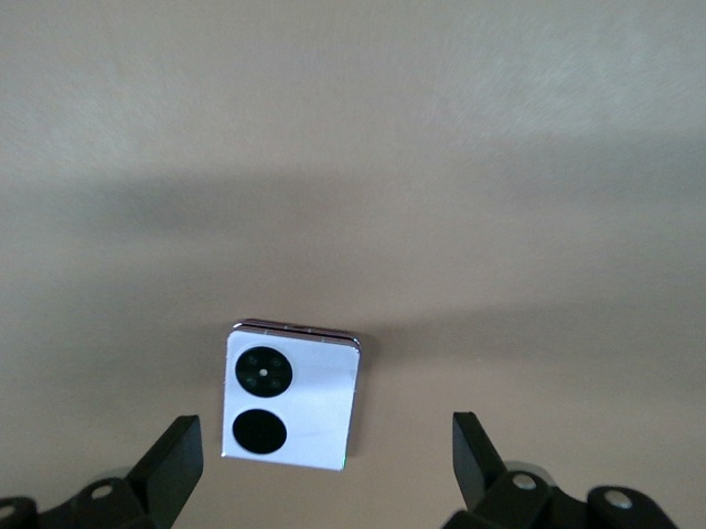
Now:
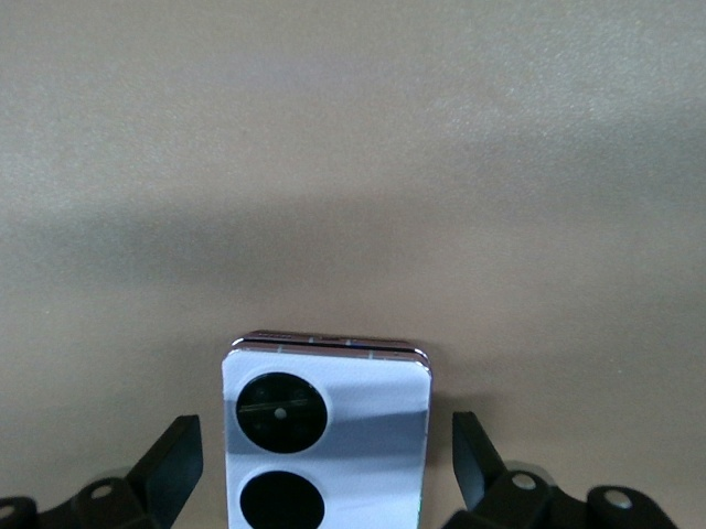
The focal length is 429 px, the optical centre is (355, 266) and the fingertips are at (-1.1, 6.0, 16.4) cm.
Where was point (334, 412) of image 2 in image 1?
[297, 374]
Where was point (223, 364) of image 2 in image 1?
[228, 338]
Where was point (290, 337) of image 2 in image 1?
[272, 324]
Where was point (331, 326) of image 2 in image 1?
[299, 319]
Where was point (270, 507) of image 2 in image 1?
[252, 432]
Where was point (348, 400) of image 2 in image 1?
[306, 367]
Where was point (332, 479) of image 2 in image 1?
[293, 417]
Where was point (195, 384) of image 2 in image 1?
[206, 351]
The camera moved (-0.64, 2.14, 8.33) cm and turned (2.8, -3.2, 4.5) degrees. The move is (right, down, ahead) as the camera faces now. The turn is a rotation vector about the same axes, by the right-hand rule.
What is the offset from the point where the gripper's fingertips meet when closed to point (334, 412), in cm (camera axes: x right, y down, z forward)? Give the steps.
Same point in image 1: (297, 374)
Lens distortion: small
Corrected for the turn = (297, 374) rotated by (-2.8, 3.2, -4.5) degrees = (330, 399)
Parallax in y = 399 − 412 = -13 px
Pixels from centre = 399 − 266 = 133 px
Depth = (focal length × move down − pixels from centre × move ahead) / parallax = (429 × 2.14 − 133 × 8.33) / (-13) = (918.06 − 1107.89) / (-13) = -189.83 / (-13) = 14.6 cm
Right of the camera = (x − centre x) × depth / focal length = (334 − 355) × 14.6 / 429 = -0.7 cm
Down from the camera = (y − centre y) × depth / focal length = (412 − 266) × 14.6 / 429 = 5.0 cm
Offset = (right, down, depth) − fingertips = (-0.7, 5.0, 14.6) − (-1.1, 6.0, 16.4) = (0.4, -1.0, -1.8) cm
If I closed now, would that point be between the fingertips? maybe
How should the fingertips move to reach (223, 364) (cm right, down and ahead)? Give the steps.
Same point in image 1: (228, 338)
Lens distortion: small
Corrected for the turn = (228, 338) rotated by (-2.8, 3.2, -4.5) degrees = (259, 367)
Parallax in x = 259 − 223 = 36 px
Pixels from centre = 259 − 355 = -96 px
Depth = (focal length × move right − pixels from centre × move ahead) / parallax = (429 × (-0.64) − (-96) × 8.33) / 36 = (-274.56 − (-799.68)) / 36 = 525.12 / 36 = 14.6 cm
Right of the camera = (x − centre x) × depth / focal length = (223 − 355) × 14.6 / 429 = -4.5 cm
Down from the camera = (y − centre y) × depth / focal length = (364 − 266) × 14.6 / 429 = 3.3 cm
Offset = (right, down, depth) − fingertips = (-4.5, 3.3, 14.6) − (-1.1, 6.0, 16.4) = (-3.4, -2.7, -1.8) cm
If I closed now, would that point be between the fingertips? no
